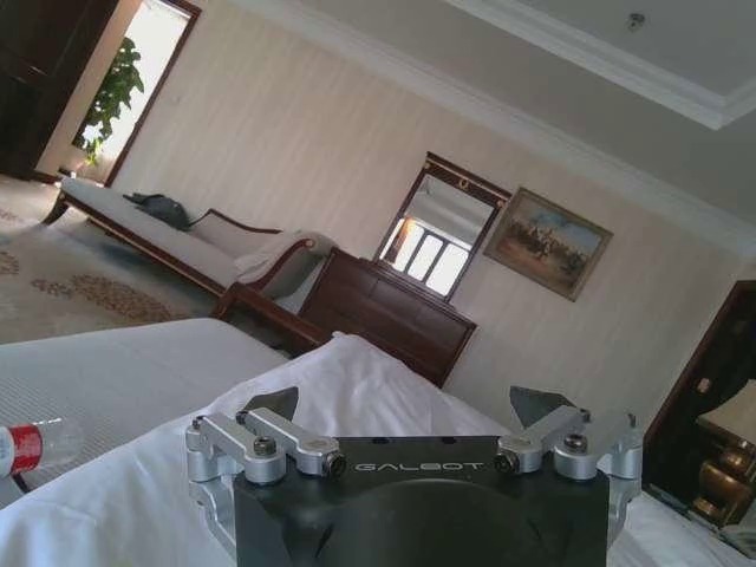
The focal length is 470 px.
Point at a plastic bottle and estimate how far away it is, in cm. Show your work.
Pixel: (43, 443)
Opposite edges: (36, 421), (43, 467)
Span in the image = √((43 − 36)² + (467 − 421)²) = 47 px
Real span ≈ 6.1 cm
Distance = focal length × real span / span in the image = 470 × 6.1 / 47 = 61.0 cm
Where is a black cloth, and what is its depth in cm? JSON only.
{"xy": [158, 206], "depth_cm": 361.7}
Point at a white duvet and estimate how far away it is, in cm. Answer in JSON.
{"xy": [122, 510], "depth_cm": 40.9}
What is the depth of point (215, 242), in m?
3.81
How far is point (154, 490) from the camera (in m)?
0.45
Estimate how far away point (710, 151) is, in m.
2.85
